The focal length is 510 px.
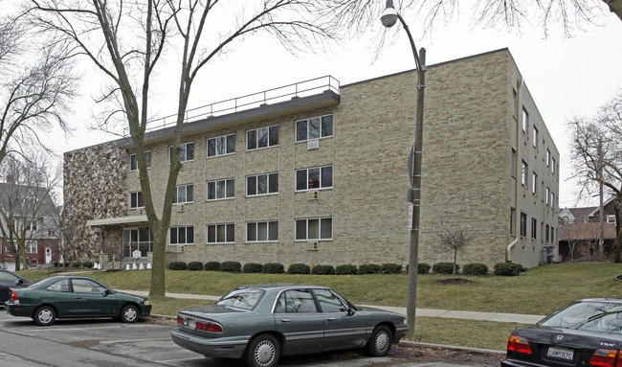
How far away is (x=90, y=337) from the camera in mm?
11141

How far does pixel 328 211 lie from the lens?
26.9 metres

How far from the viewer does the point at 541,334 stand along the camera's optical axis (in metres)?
6.19

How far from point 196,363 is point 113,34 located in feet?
51.8

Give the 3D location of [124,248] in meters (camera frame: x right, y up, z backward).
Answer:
(-14.19, -4.96, -38.81)

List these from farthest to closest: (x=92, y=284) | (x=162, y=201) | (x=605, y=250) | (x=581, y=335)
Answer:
(x=605, y=250)
(x=162, y=201)
(x=92, y=284)
(x=581, y=335)

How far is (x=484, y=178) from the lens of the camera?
22.2 m

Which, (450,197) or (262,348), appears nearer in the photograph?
(262,348)

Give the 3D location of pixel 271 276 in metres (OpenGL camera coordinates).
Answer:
(-1.89, -4.42, -24.23)

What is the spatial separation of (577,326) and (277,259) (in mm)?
23196

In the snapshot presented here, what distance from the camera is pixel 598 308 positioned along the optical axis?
638 centimetres

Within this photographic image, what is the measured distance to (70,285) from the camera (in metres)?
13.5

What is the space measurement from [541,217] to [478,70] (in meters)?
14.9

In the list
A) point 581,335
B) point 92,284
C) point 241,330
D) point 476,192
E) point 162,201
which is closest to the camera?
point 581,335

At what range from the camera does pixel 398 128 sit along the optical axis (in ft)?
80.9

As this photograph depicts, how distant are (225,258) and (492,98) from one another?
59.0ft

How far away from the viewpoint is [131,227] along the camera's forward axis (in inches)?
1511

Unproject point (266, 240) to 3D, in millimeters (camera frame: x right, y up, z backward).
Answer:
(-2567, -3313, -29375)

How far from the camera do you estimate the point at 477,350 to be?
9695mm

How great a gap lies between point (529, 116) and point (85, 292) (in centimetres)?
2422

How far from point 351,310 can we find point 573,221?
266ft

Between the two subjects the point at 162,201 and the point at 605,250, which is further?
the point at 605,250
